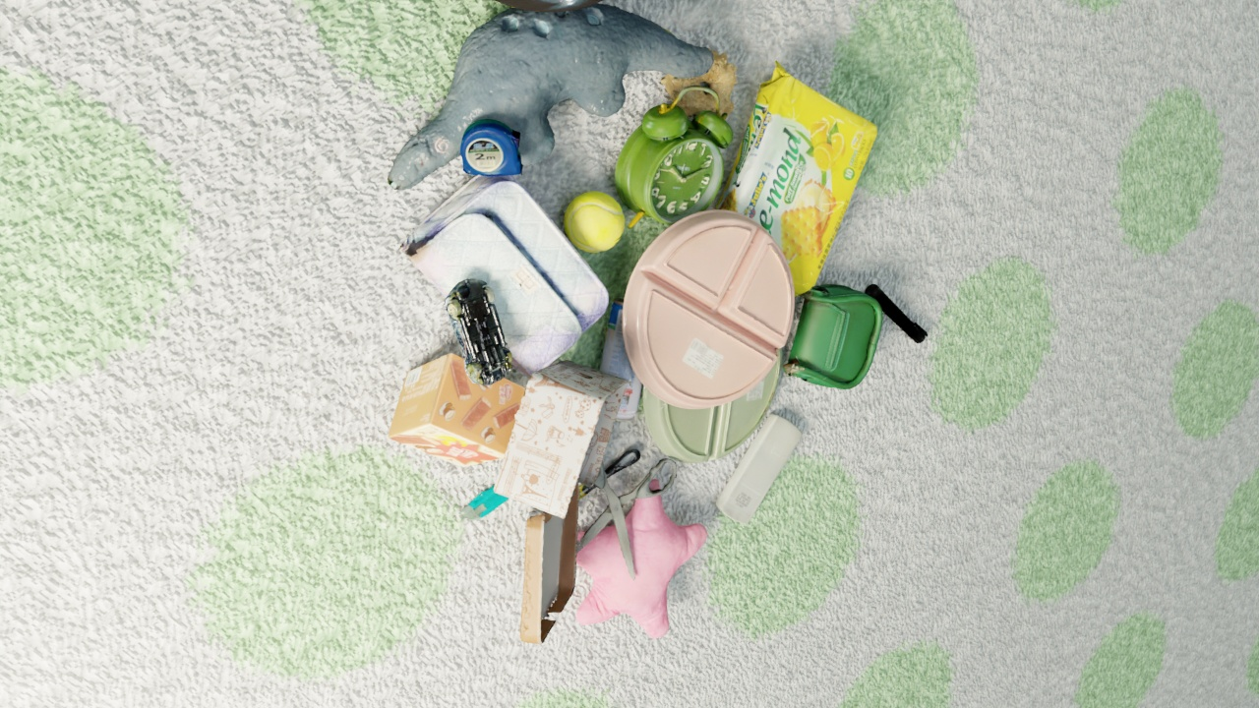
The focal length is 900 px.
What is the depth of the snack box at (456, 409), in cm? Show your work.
Edges: (400, 391), (513, 429)
Actual span ≈ 12.1 cm
Span in the image = √((513 - 400)² + (429 - 391)²) = 119 px
Depth = focal length · actual span / span in the image = 900 · 12.1 / 119 = 91.5 cm
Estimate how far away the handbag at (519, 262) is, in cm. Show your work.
Edges: (442, 204), (578, 339)
Actual span ≈ 19.7 cm
Span in the image = √((578 - 442)² + (339 - 204)²) = 192 px
Depth = focal length · actual span / span in the image = 900 · 19.7 / 192 = 92.3 cm
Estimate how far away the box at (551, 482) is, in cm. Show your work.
Edges: (590, 369), (522, 640)
Actual span ≈ 29.3 cm
Span in the image = √((590 - 522)² + (640 - 369)²) = 279 px
Depth = focal length · actual span / span in the image = 900 · 29.3 / 279 = 94.5 cm
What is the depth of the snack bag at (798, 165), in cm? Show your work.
Edges: (868, 120), (795, 292)
Actual span ≈ 22.2 cm
Span in the image = √((868 - 795)² + (292 - 120)²) = 187 px
Depth = focal length · actual span / span in the image = 900 · 22.2 / 187 = 106.8 cm
